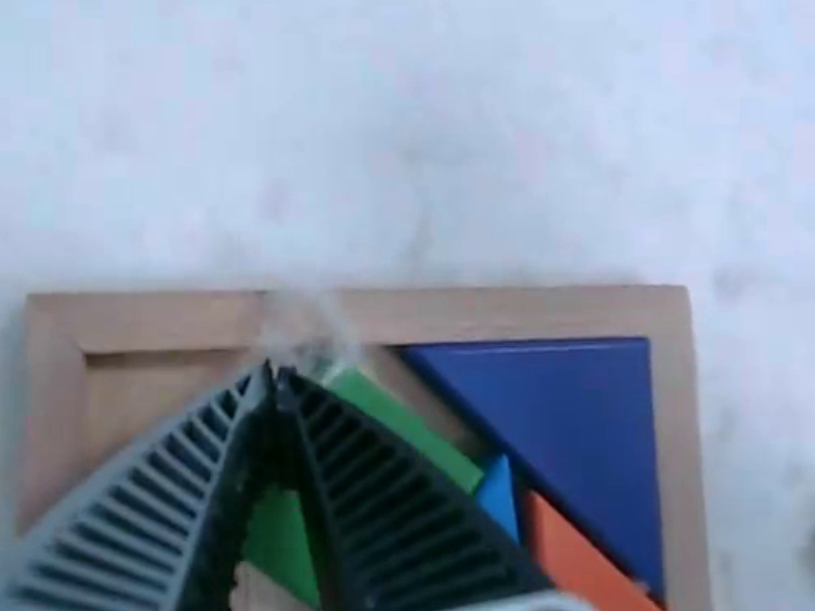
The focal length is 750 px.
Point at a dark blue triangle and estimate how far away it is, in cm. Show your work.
Position in the image: (557, 414)
Endpoints: (527, 478), (649, 354)
Size in pixels = sqrt((649 - 527)^2 + (478 - 354)^2) = 174 px
Physical size: about 3.0 cm
Depth = focal length * physical size / size in pixels = 750 * 3.0 / 174 = 12.9 cm
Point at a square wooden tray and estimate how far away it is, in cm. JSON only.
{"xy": [366, 312], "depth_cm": 12.1}
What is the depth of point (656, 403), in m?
0.129
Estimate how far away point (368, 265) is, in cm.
12.7
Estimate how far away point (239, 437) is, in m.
0.108
